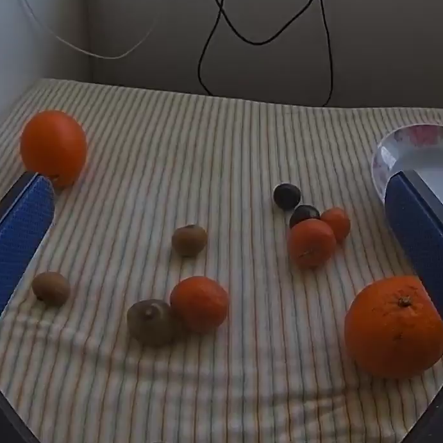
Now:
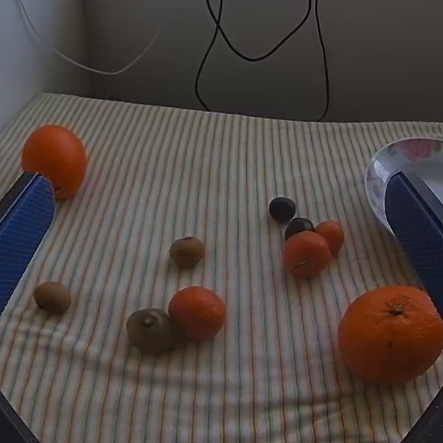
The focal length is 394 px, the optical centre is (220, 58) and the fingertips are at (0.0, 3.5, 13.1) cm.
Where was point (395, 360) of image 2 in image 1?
[403, 353]
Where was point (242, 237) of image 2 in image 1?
[246, 225]
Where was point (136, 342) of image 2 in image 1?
[137, 335]
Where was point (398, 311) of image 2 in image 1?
[406, 303]
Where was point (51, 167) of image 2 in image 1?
[50, 154]
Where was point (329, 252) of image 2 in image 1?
[335, 240]
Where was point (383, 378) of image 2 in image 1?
[390, 372]
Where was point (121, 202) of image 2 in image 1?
[122, 190]
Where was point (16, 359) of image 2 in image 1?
[14, 353]
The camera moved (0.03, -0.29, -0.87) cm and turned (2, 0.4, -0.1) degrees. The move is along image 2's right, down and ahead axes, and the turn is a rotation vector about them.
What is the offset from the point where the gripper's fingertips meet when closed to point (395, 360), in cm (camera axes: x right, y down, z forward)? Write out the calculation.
In image 1: (403, 353)
Lens distortion: too large to triangulate
Depth ≈ 15.7 cm
Right of the camera ≈ 9.9 cm
Down from the camera ≈ 17.2 cm
From the fingertips = (right, down, depth) - fingertips = (9.9, 17.2, 15.7) - (0.0, 3.5, 13.1) = (9.9, 13.7, 2.6) cm
Between the fingers? no
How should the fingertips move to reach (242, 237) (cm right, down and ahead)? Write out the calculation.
In image 1: (246, 225)
Lens distortion: too large to triangulate
Depth ≈ 30.4 cm
Right of the camera ≈ 1.8 cm
Down from the camera ≈ 15.0 cm
From the fingertips = (right, down, depth) - fingertips = (1.8, 15.0, 30.4) - (0.0, 3.5, 13.1) = (1.8, 11.5, 17.3) cm
Between the fingers? no
